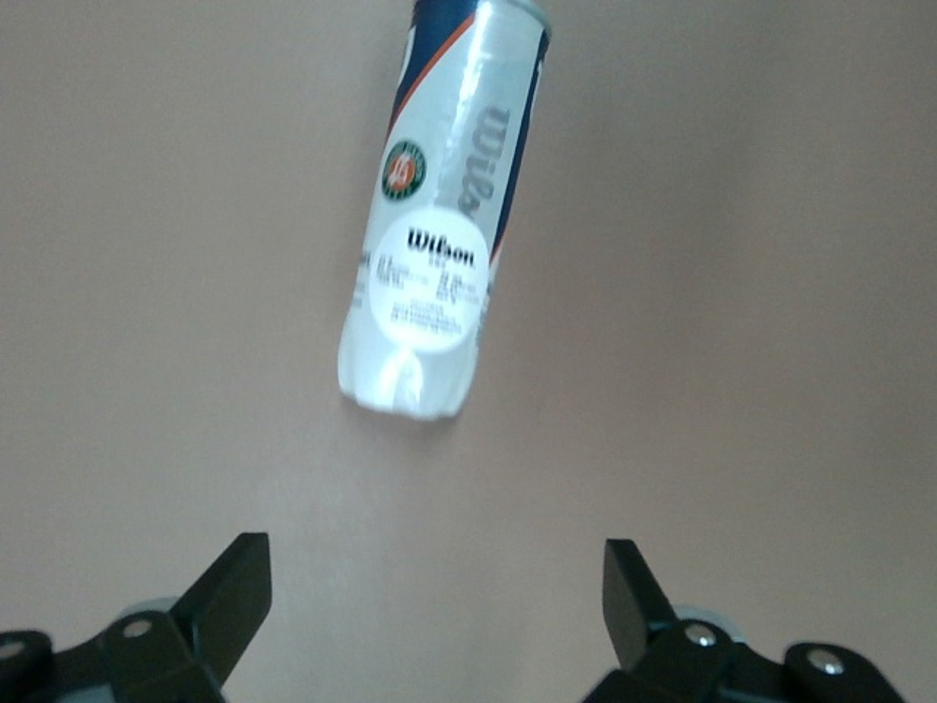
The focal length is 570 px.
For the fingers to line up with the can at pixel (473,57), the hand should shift 1.0 centimetres to the right.
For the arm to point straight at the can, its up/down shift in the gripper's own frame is 19.5 centimetres up.
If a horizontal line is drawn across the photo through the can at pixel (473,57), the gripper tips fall below it.
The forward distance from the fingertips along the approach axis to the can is 12.2 centimetres.
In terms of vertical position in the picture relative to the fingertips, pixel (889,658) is further down.
